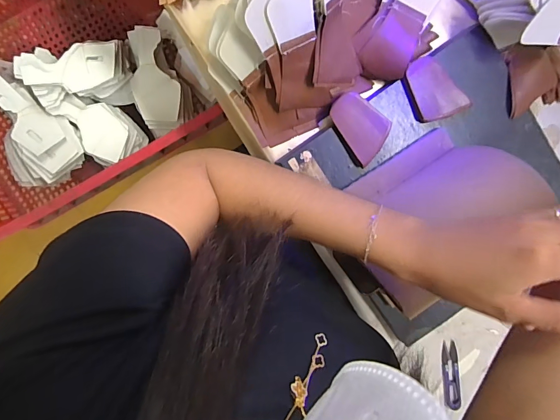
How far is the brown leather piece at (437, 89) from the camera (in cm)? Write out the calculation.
Opposite edges: (417, 59), (447, 117)
True size ~ 8.1 cm
Apparent size = sqrt((447 - 417)**2 + (117 - 59)**2) = 65 px
Focal length ~ 360 px
Distance from the camera = focal length * true size / apparent size = 360 * 8.1 / 65 = 44.9 cm
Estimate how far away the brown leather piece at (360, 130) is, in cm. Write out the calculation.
Opposite edges: (331, 106), (381, 148)
True size ~ 8.1 cm
Apparent size = sqrt((381 - 331)**2 + (148 - 106)**2) = 65 px
Distance from the camera = focal length * true size / apparent size = 360 * 8.1 / 65 = 44.9 cm
